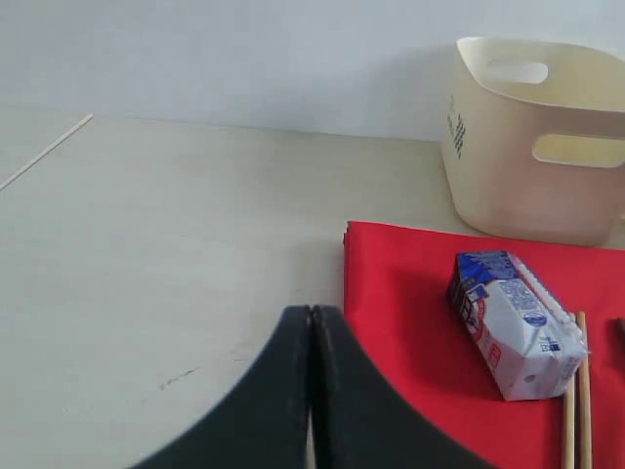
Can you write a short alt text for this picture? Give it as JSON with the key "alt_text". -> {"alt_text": "A blue and white package and thin sticks on a red mat, with a cream bin behind them on a pale table and a dark gripper tip in the foreground."}
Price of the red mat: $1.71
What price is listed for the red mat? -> $1.71
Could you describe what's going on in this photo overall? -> A pale tabletop has a red mat or cloth on its right side, with a blue and white package and a pair of thin sticks lying on it. A cream-coloured bin with cut-out handles stands behind them, near a plain light wall. The dark tip of what looks like a gripper reaches in from the bottom of the picture.
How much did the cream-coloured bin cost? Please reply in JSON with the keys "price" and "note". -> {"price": null, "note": "The photo doesn't show what the bin cost, so I can't tell."}
Is the camera closer to pixel <333, 135> than to the bare table at <146, 244>? Return a boolean. -> false
How far does pixel <333, 135> sit from the bare table at <146, 244>? [cm] Reply in plain English. -> Taking depth into account, the bare table at <146, 244> and pixel <333, 135> are 33.0 cm apart.
Range to pixel <16, 39>? [cm] Reply in plain English. -> Pixel <16, 39> lies at roughly 64.8 cm from the camera.
